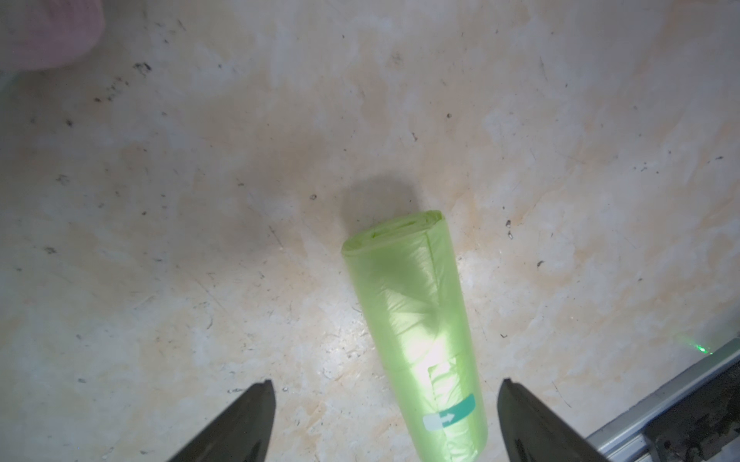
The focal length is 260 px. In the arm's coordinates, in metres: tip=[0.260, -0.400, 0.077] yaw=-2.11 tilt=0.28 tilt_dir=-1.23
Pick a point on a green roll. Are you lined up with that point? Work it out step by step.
Green roll: pixel (399, 257)
Going straight down, the gripper lands at: (360, 308)
Gap right in the picture ≈ 0.013 m
Gap up in the picture ≈ 0.041 m
Picture right, in the arm's axes = (cos(yaw), sin(yaw)) = (cos(-2.11), sin(-2.11)) = (-0.513, -0.858)
Picture up, in the arm's axes = (-sin(yaw), cos(yaw)) = (0.858, -0.513)
Move = gap right * picture right + gap up * picture up = 0.013 * (-0.513, -0.858) + 0.041 * (0.858, -0.513) = (0.029, -0.032) m
Target = tip + move = (0.260, -0.400) + (0.029, -0.032) = (0.289, -0.432) m
Distance to move = sqrt(0.029^2 + (-0.032)^2) = 0.043 m
Lined up (within 0.02 m)? 0.043 >= 0.02, so no
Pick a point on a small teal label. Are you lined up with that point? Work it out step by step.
Small teal label: pixel (451, 416)
Going straight down, the gripper lands at: (360, 308)
Gap right in the picture ≈ 0.040 m
Gap up in the picture ≈ -0.037 m
Picture right, in the arm's axes = (cos(yaw), sin(yaw)) = (cos(-2.11), sin(-2.11)) = (-0.513, -0.858)
Picture up, in the arm's axes = (-sin(yaw), cos(yaw)) = (0.858, -0.513)
Move = gap right * picture right + gap up * picture up = 0.040 * (-0.513, -0.858) + (-0.037) * (0.858, -0.513) = (-0.052, -0.015) m
Target = tip + move = (0.260, -0.400) + (-0.052, -0.015) = (0.208, -0.415) m
Distance to move = sqrt((-0.052)^2 + (-0.015)^2) = 0.054 m
Lined up (within 0.02 m)? 0.054 >= 0.02, so no
